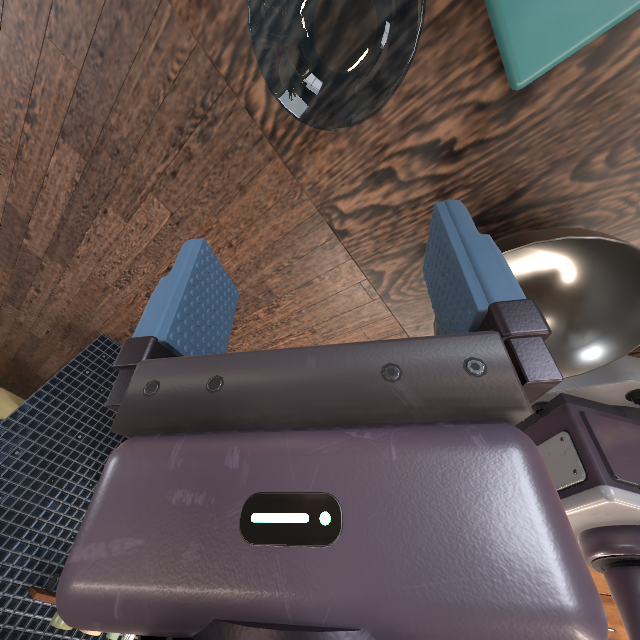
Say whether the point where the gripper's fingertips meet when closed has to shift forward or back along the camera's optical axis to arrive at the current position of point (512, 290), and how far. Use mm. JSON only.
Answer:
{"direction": "back", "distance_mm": 51}

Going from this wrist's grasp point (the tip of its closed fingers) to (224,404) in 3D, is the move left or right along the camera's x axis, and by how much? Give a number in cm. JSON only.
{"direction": "left", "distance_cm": 2.3}

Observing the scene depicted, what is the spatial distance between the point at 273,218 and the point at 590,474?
114.5 centimetres

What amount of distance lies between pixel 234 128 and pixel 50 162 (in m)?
0.935

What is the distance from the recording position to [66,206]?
4.492 feet

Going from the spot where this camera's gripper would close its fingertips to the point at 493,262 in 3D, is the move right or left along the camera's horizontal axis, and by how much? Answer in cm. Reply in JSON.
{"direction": "right", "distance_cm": 5.2}

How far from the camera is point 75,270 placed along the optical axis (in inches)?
66.41

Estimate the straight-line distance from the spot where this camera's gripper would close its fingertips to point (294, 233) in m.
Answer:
1.104

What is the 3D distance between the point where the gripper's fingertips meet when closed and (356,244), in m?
0.226

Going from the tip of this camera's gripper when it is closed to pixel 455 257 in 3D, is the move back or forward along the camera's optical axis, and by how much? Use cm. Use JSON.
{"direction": "back", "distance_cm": 3.9}

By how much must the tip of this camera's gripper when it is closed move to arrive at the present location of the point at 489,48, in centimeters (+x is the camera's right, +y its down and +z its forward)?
(12.8, -17.6, 8.2)

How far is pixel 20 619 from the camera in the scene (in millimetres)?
1420

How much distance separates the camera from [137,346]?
0.088m

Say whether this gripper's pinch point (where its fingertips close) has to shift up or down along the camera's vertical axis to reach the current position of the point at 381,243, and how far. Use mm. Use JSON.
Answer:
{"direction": "up", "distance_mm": 62}

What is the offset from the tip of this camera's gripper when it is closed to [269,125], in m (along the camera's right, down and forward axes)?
(-0.051, -0.165, 0.150)

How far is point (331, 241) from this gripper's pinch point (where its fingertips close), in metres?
1.073

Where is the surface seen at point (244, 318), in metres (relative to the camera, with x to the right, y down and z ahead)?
(-0.441, -0.009, 1.613)

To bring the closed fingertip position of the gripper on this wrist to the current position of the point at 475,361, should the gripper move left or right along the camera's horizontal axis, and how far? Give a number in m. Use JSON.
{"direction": "right", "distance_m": 0.034}

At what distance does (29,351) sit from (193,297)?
12.452 feet

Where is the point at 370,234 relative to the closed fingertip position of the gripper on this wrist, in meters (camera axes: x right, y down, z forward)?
(0.060, -0.072, 0.200)
